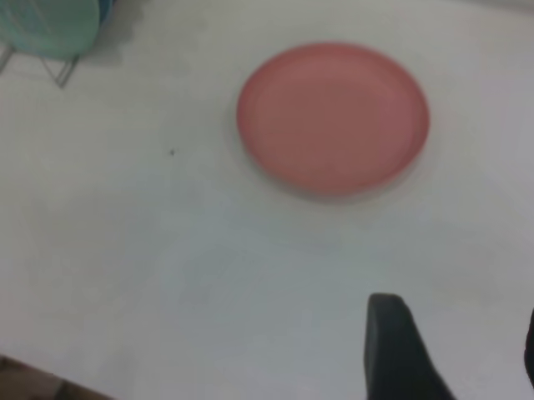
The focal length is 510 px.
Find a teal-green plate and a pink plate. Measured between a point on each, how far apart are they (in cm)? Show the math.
Teal-green plate: pixel (47, 28), depth ≈ 56.9 cm
Pink plate: pixel (335, 120), depth ≈ 53.9 cm
Offset in the image plane ≈ 33.3 cm
Depth offset = 56.9 - 53.9 = 3.0 cm
Distance = √(offset in the image plane² + depth offset²) = √(33.3² + 3.0²) = 33.4 cm
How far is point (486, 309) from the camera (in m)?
0.438
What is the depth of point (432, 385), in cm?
8.7
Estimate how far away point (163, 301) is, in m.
0.457
